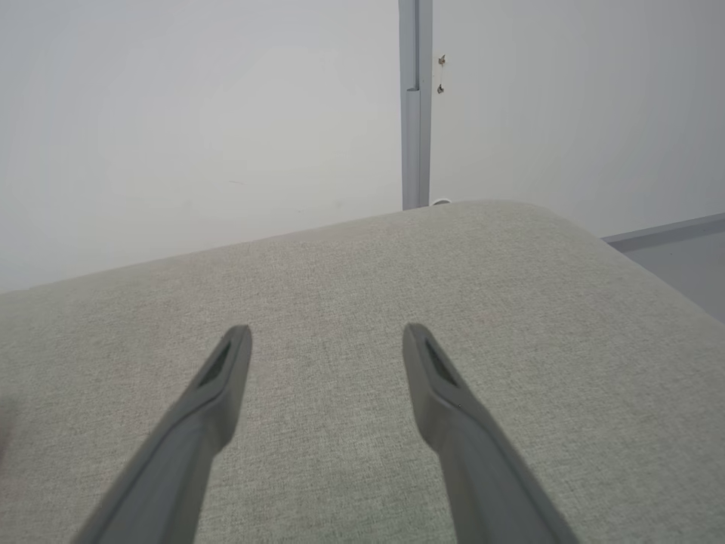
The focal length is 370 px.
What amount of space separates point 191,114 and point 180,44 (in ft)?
0.267

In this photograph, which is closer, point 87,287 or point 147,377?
point 147,377

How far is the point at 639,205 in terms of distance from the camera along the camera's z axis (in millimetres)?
904

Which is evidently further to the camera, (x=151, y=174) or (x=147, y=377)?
(x=151, y=174)

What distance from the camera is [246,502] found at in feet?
0.594

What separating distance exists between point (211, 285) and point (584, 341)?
293mm

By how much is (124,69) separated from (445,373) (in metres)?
0.535

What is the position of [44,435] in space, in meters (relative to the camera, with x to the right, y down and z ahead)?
(-0.197, 0.102, 0.208)

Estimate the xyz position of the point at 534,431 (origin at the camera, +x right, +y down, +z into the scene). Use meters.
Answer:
(0.090, 0.084, 0.208)

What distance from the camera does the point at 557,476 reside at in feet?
0.621

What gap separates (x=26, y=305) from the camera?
33.3 centimetres

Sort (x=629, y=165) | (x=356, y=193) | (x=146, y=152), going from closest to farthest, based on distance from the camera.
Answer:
(x=146, y=152)
(x=356, y=193)
(x=629, y=165)

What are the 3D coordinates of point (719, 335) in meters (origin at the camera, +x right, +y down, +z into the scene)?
(0.236, 0.042, 0.267)

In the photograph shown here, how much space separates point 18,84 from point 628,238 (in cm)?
120.3

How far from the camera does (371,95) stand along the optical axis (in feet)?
1.766

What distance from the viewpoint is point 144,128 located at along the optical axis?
1.525 feet

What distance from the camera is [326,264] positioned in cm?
35.0

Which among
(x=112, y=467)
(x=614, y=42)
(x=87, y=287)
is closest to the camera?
(x=112, y=467)

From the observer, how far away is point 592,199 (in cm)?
84.8

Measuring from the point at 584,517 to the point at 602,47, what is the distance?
773mm

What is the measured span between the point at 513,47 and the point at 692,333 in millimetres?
538

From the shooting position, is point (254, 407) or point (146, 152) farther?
point (146, 152)

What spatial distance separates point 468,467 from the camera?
68 millimetres
